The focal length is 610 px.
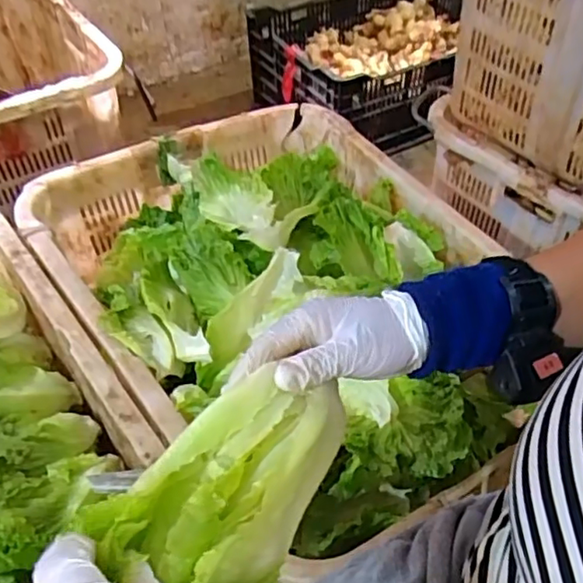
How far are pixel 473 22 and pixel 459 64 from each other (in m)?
0.065

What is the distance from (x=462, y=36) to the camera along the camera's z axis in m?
0.938

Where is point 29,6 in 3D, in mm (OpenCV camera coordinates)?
(-496, -535, 1326)

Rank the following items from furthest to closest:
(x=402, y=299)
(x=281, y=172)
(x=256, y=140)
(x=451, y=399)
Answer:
(x=256, y=140)
(x=281, y=172)
(x=451, y=399)
(x=402, y=299)

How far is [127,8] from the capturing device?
158.8 cm

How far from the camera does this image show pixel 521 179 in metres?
0.915

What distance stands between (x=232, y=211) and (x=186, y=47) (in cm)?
109.3

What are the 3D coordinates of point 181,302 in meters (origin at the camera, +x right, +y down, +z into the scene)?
(-0.127, 0.017, 0.743)

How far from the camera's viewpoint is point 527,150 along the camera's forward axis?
0.920m

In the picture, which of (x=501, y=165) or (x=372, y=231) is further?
(x=501, y=165)

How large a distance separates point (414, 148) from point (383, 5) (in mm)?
452

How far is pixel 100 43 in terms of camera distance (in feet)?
3.786

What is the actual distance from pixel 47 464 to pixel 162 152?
47.3 cm

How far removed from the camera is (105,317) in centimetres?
68.9

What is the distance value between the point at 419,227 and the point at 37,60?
0.982m

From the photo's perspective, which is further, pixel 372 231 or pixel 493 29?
pixel 493 29

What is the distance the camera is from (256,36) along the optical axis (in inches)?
63.42

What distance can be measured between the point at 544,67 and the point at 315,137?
360 mm

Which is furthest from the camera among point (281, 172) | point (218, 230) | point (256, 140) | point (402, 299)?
point (256, 140)

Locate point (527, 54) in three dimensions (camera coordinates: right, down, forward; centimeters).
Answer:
(31.9, -31.3, 84.4)

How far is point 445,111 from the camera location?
3.369 feet

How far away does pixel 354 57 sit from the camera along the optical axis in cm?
162.0

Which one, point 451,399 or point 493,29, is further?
point 493,29
